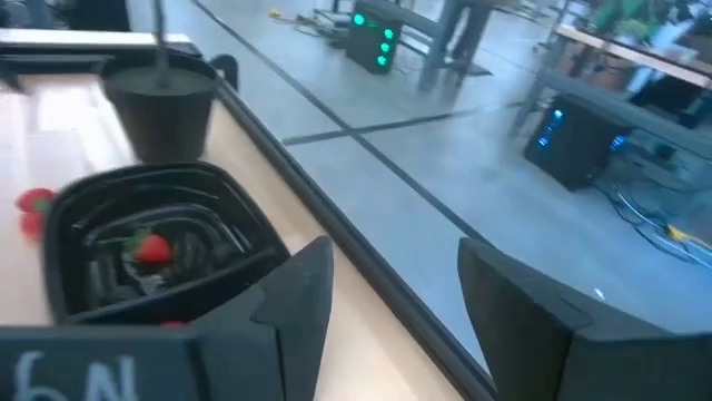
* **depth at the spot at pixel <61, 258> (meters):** 0.26
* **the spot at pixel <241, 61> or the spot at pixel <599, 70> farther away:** spot at pixel <241, 61>
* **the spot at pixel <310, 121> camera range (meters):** 2.49
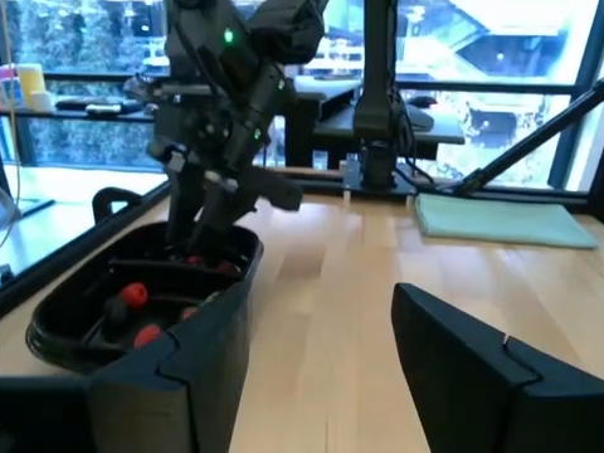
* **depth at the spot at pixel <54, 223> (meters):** 2.58
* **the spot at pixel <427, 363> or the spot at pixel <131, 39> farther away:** spot at pixel <131, 39>
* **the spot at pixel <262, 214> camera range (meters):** 0.64
